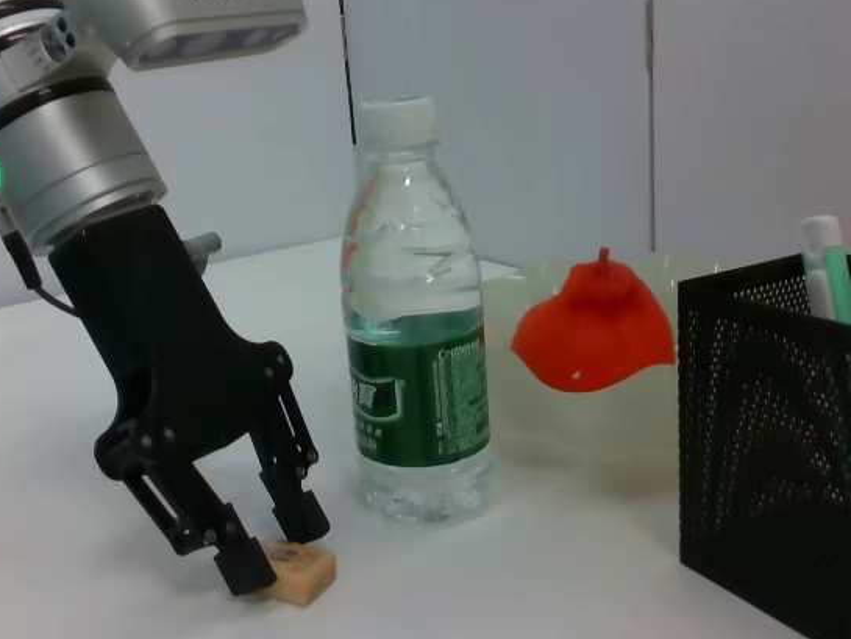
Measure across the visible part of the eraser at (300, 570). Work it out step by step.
True size ≈ 2.4 cm
Endpoints: (299, 605), (301, 544)
Size in the image = √((301 − 299)² + (605 − 544)²) = 61 px
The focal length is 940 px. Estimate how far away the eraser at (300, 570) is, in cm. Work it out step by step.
Distance = focal length × true size ÷ size in the image = 940 × 2.4 ÷ 61 = 37.0 cm
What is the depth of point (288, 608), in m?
0.35
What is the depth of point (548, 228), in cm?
78.4
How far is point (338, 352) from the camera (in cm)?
65.1
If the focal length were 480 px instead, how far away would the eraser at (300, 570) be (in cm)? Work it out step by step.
Distance = focal length × true size ÷ size in the image = 480 × 2.4 ÷ 61 = 18.9 cm
